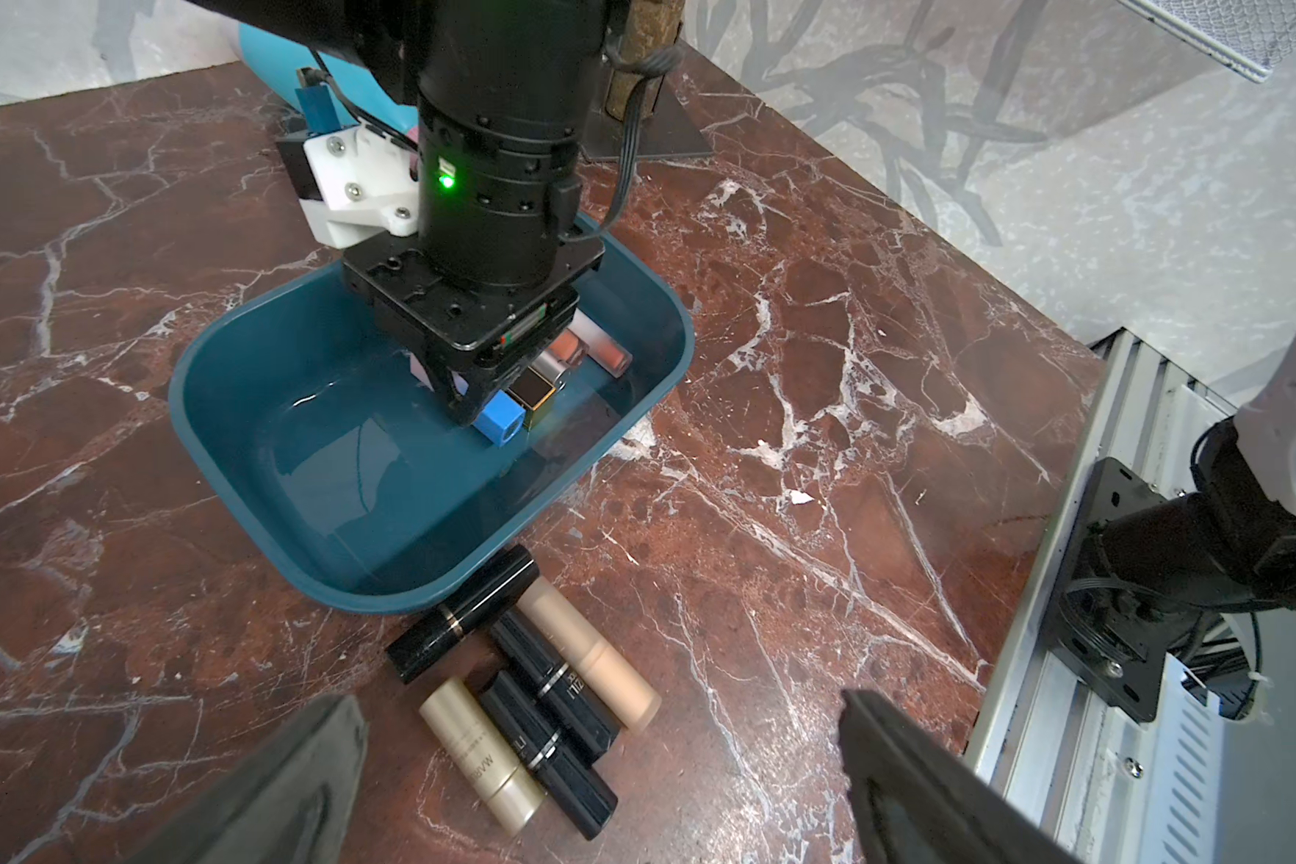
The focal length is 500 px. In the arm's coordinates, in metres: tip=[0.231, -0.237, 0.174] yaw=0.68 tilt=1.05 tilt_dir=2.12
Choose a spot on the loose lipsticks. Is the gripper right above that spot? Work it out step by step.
Loose lipsticks: pixel (586, 659)
Going straight down, the gripper lands at: (521, 748)
Gap right in the picture ≈ 0.029 m
Gap up in the picture ≈ 0.036 m
Picture right, in the arm's axes = (cos(yaw), sin(yaw)) = (cos(0.68), sin(0.68)) = (0.778, 0.629)
Picture up, in the arm's axes = (-sin(yaw), cos(yaw)) = (-0.629, 0.778)
Move = gap right × picture right + gap up × picture up = 0.029 × (0.778, 0.629) + 0.036 × (-0.629, 0.778) = (0.000, 0.046) m
New position = tip + move = (0.231, -0.237) + (0.000, 0.046) = (0.231, -0.191) m
Length of the move = √(0.000² + 0.046²) = 0.046 m
Lined up (within 0.02 m)? 0.046 ≥ 0.02, so no
